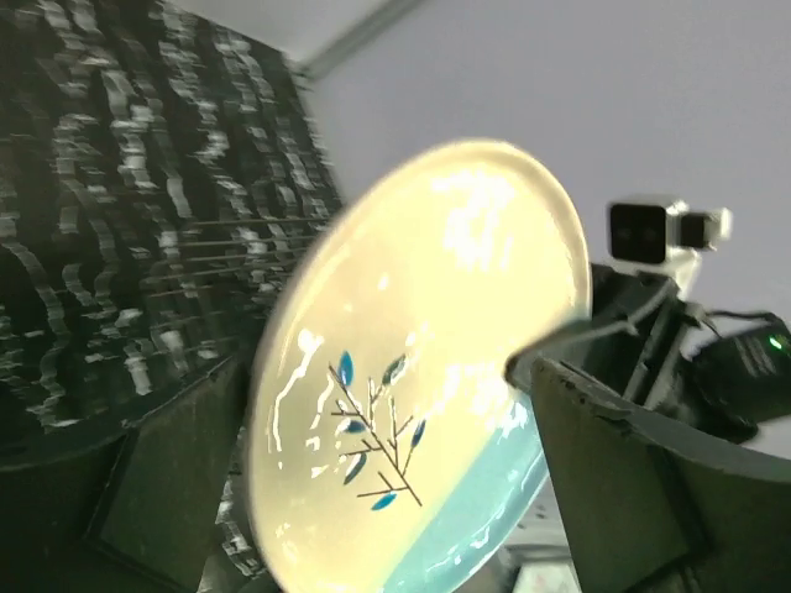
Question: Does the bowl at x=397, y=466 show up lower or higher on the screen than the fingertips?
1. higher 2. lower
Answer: 2

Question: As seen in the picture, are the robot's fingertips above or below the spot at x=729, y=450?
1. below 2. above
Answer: 2

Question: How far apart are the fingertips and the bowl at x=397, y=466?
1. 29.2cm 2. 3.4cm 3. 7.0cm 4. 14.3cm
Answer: 3

